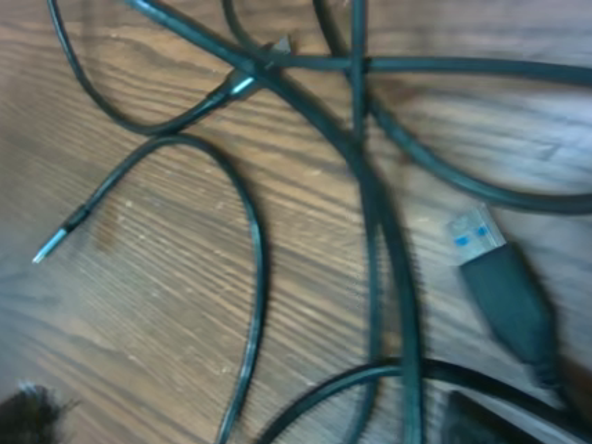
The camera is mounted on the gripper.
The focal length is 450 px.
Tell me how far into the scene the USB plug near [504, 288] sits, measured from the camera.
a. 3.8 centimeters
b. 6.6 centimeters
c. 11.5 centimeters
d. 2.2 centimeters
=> c. 11.5 centimeters
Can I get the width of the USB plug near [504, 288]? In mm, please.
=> 16 millimeters
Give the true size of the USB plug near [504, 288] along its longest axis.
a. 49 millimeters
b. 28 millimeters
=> a. 49 millimeters
